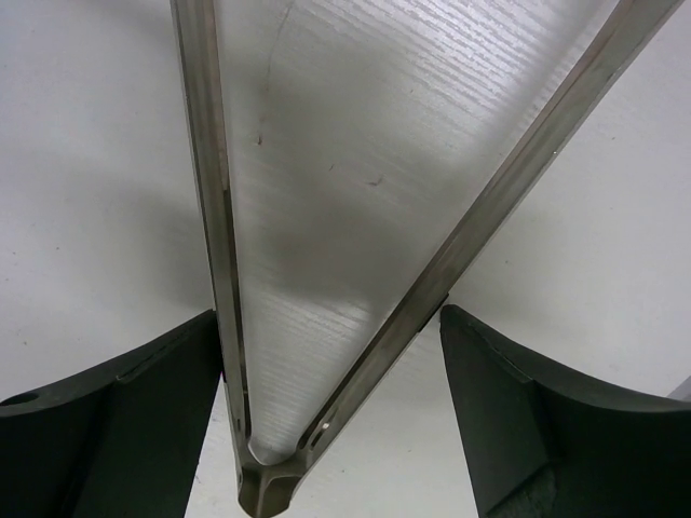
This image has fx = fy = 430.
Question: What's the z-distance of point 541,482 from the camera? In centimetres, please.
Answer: 7.2

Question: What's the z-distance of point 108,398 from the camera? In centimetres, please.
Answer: 7.7

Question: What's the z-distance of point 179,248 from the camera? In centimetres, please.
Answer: 14.5

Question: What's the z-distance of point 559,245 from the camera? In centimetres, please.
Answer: 13.9

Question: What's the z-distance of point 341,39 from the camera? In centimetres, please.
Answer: 11.6

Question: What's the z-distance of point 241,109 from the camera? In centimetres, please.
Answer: 12.5

